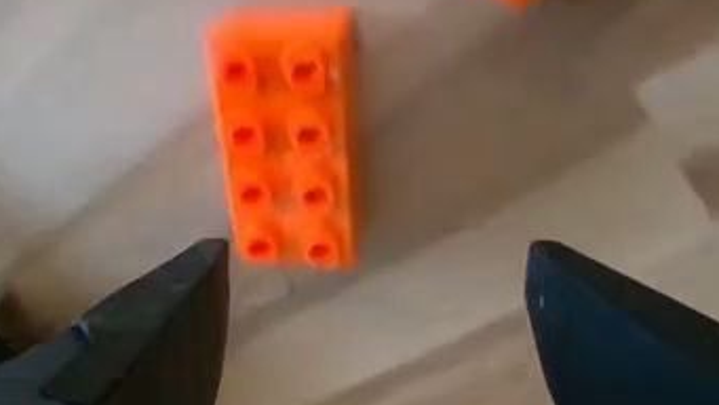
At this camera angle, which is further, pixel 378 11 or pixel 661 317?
pixel 378 11

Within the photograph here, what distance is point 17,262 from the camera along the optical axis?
223 millimetres

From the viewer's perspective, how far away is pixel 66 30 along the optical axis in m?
0.179

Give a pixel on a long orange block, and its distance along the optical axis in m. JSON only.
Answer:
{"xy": [285, 136], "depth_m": 0.167}

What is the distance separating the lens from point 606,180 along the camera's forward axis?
17.9 cm

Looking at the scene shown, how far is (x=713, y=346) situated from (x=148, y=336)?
6.0cm

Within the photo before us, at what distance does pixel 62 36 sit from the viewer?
0.180 meters

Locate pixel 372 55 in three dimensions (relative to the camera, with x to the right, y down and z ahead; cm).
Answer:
(0.3, -3.7, 17.1)

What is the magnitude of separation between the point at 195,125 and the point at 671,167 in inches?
4.96

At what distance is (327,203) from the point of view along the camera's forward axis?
171 mm

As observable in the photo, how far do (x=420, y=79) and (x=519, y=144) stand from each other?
0.031 metres

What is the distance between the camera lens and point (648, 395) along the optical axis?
78 millimetres

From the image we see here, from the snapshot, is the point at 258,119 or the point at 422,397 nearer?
the point at 258,119

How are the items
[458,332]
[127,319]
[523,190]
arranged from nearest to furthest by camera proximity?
[127,319], [523,190], [458,332]

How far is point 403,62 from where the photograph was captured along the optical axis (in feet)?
0.559

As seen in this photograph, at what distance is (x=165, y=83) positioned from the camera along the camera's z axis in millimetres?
183

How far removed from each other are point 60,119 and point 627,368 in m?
0.168

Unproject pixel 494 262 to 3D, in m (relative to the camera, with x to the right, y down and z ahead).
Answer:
(0.038, 0.017, 0.197)
